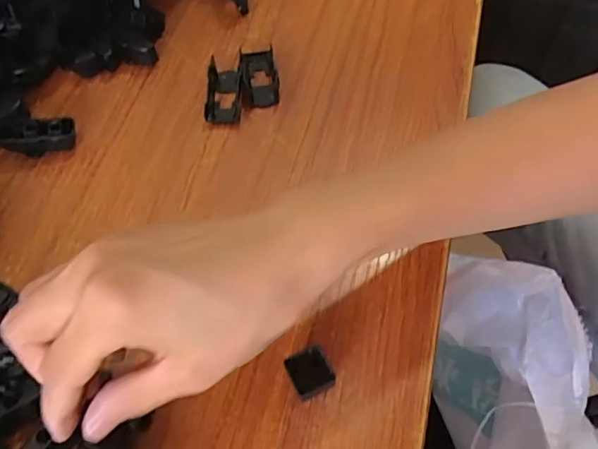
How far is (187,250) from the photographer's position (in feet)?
0.632

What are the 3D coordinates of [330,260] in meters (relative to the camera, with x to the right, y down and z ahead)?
(0.012, 0.013, 0.202)

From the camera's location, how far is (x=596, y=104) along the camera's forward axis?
0.248 metres

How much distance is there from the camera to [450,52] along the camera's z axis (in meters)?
0.393

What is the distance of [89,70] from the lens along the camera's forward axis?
0.377m

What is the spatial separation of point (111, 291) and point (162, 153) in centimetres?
18.9

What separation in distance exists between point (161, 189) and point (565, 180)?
0.226 metres

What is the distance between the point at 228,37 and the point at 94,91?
107 millimetres

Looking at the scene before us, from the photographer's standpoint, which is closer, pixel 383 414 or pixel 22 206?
pixel 383 414

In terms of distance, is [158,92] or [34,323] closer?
[34,323]

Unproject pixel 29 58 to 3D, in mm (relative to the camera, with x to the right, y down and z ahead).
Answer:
(-187, -115, 371)

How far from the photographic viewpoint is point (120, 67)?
0.385 m

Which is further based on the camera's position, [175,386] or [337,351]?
[337,351]

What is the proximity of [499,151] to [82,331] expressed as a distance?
0.621ft

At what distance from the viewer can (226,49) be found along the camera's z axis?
0.399m

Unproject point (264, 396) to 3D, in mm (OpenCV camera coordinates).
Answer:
(-17, 84, 261)

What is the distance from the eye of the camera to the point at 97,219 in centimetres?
32.0

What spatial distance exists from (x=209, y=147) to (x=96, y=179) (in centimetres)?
7.3

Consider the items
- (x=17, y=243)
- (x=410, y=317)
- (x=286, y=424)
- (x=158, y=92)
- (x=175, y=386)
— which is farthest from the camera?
(x=158, y=92)

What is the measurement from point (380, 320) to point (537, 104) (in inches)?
5.23

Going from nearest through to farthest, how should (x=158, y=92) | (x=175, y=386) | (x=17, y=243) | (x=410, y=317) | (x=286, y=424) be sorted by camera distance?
(x=175, y=386)
(x=286, y=424)
(x=410, y=317)
(x=17, y=243)
(x=158, y=92)

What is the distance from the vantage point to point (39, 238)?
0.315m

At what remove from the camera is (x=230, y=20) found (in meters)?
0.414
